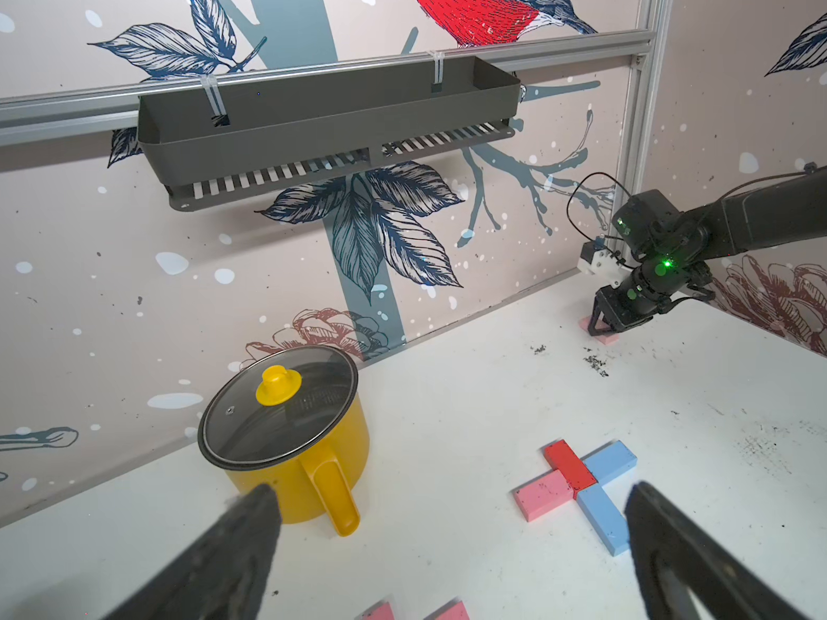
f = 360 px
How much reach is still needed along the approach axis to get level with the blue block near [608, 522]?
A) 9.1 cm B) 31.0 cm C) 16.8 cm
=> C
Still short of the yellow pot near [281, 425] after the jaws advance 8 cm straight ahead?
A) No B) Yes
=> B
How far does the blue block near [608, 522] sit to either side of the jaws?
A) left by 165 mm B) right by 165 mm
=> B
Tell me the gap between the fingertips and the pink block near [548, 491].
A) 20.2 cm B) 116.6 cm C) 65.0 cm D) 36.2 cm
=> D
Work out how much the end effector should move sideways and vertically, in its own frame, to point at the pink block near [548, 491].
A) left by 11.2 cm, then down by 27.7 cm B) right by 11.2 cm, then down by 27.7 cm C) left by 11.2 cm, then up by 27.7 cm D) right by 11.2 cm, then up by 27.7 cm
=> B
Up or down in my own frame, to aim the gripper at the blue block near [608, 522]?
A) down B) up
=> A
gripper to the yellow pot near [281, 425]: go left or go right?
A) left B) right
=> A
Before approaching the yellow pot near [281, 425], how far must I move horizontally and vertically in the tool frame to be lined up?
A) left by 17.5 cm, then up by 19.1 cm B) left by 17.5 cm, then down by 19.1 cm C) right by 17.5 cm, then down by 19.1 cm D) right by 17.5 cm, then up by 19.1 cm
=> B
